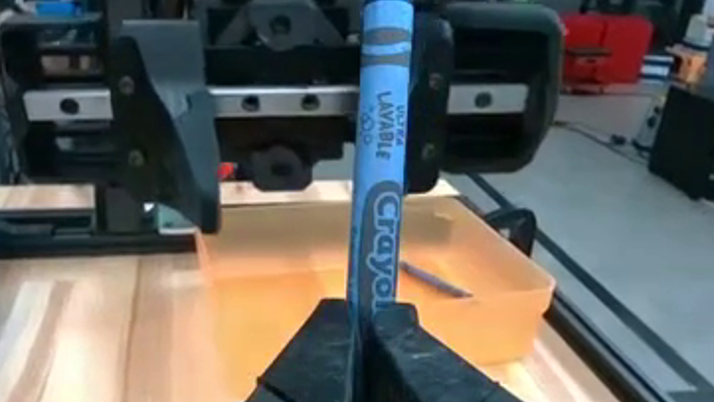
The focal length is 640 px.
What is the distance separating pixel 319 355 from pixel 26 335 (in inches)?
18.73

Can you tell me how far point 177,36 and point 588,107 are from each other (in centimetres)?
506.0

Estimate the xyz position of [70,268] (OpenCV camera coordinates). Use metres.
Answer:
(-0.267, 0.062, 0.577)

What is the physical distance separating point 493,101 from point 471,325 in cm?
27.5

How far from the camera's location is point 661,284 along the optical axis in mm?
2506

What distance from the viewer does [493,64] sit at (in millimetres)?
234

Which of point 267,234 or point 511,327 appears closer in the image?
point 511,327

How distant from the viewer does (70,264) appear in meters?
0.585

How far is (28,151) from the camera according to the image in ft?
0.707

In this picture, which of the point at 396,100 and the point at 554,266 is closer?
the point at 396,100

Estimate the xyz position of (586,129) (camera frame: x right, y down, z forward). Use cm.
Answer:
(150.8, -46.7, 440.9)

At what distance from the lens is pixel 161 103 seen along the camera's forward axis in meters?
0.180

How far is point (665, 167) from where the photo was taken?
139.72 inches

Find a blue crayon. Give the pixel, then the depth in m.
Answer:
(382, 137), 0.107 m

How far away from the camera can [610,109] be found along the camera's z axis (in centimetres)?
486.7

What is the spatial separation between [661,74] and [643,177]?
201.3 cm

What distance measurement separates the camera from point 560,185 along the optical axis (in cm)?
343.9

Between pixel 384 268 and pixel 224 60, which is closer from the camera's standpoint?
pixel 384 268
